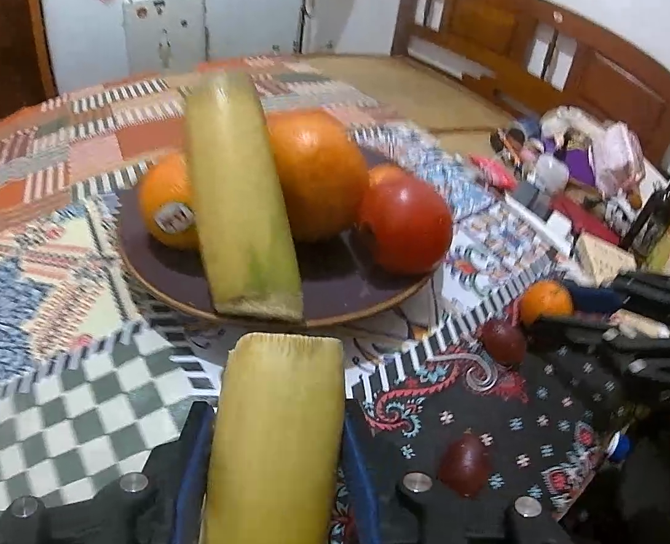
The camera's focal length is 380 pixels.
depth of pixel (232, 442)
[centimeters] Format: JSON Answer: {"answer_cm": 8.6}
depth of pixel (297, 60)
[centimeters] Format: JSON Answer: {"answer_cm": 123.7}
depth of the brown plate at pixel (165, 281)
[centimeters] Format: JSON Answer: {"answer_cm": 16.6}
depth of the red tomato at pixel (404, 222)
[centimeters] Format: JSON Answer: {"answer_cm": 16.5}
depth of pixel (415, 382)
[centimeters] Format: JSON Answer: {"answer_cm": 16.9}
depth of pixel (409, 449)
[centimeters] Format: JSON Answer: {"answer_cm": 14.4}
